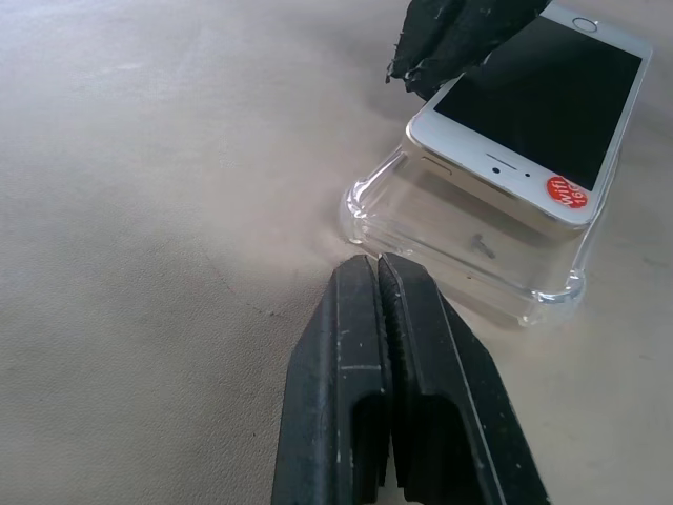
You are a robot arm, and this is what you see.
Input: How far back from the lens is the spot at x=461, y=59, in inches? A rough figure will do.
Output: Around 4 inches.
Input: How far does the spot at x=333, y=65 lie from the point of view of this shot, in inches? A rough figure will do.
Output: Around 6 inches.
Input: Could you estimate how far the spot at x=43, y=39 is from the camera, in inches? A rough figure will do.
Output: Around 5 inches.
